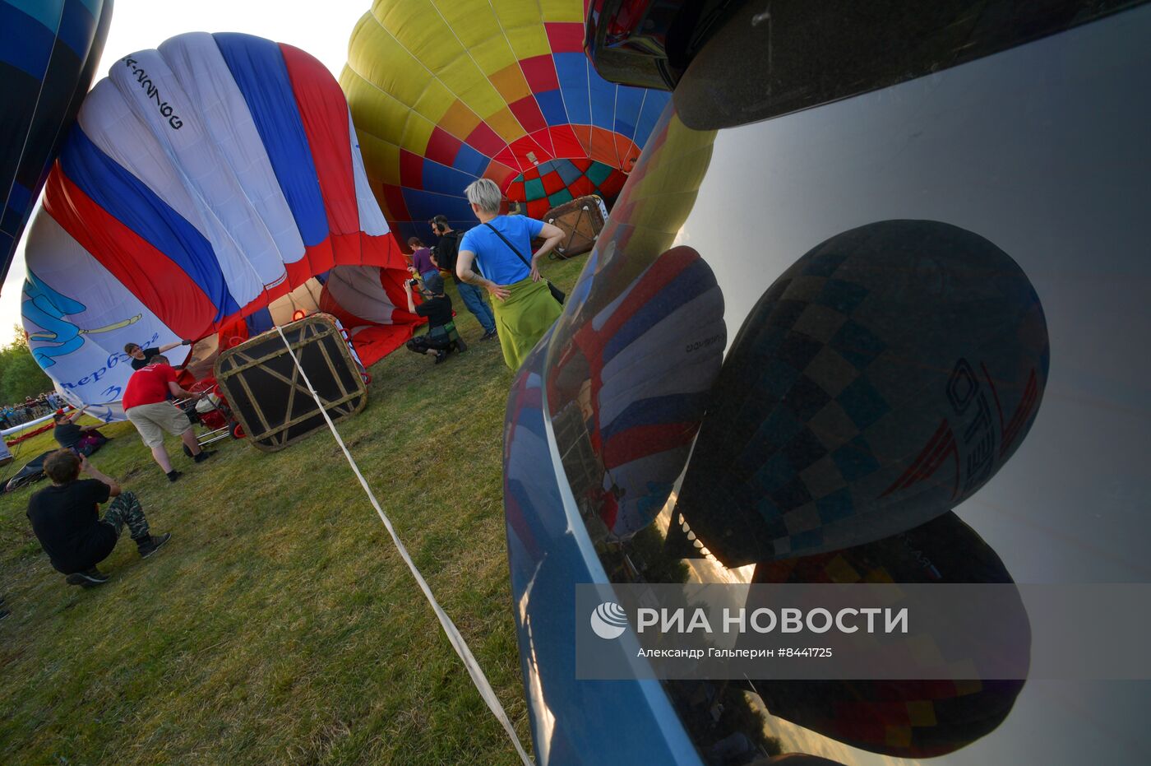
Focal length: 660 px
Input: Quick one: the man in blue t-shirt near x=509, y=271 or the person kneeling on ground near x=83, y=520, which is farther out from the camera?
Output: the person kneeling on ground
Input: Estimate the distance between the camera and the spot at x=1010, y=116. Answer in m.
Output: 1.49 m
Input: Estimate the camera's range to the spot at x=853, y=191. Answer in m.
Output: 1.60 m
